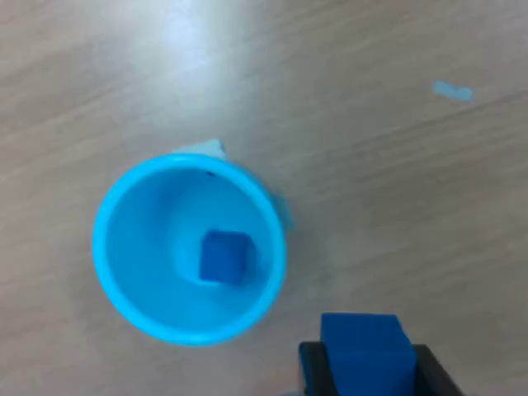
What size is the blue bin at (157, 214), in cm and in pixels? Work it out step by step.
Actual size ≈ 10.0 cm
Edges: (92, 249), (285, 249)
Apparent size = 285 − 92 = 193 px
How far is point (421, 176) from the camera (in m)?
0.313
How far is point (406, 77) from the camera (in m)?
0.304
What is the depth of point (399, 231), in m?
0.319
